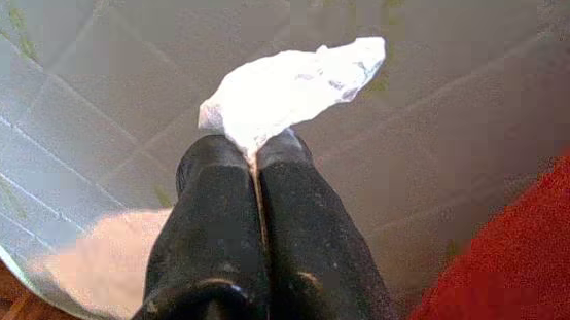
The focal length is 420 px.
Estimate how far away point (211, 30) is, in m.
0.293
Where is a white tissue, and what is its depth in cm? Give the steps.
Position in the image: (272, 94)
Edges: (275, 56), (312, 117)
Apparent size = √((312 - 275)² + (117 - 56)²) = 71 px
Physical size ≈ 1.7 cm
Distance from the camera = focal length · physical size / apparent size = 420 · 1.7 / 71 = 10.1 cm
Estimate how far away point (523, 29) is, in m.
0.234
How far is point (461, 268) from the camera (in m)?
0.244
